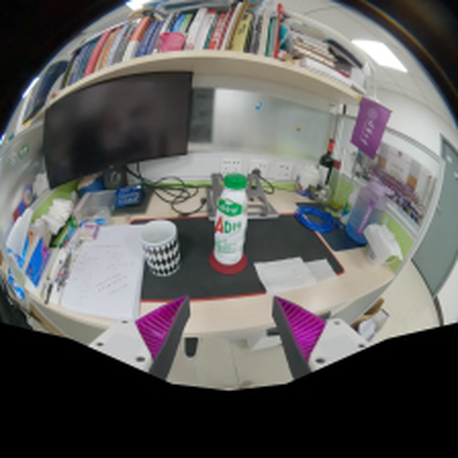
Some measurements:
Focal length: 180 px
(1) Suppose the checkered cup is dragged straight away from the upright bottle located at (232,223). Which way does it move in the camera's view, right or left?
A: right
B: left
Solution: B
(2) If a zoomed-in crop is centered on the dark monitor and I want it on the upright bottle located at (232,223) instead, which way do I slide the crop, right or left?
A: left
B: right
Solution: B
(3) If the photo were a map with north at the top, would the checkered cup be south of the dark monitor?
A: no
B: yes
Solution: B
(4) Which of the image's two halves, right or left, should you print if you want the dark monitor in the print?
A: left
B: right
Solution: A
